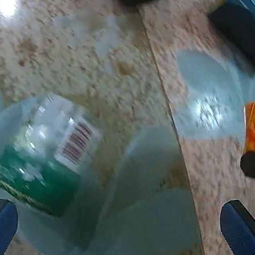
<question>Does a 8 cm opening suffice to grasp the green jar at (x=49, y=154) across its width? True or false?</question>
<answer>True</answer>
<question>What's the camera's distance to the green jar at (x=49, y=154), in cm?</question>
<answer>I'd say 14.8 cm.</answer>
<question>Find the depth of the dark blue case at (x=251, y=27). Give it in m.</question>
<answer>Its depth is about 0.250 m.</answer>
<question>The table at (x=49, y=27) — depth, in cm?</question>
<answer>About 23.0 cm from the camera.</answer>
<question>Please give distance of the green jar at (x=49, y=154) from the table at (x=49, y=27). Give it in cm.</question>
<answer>About 15.2 cm apart.</answer>
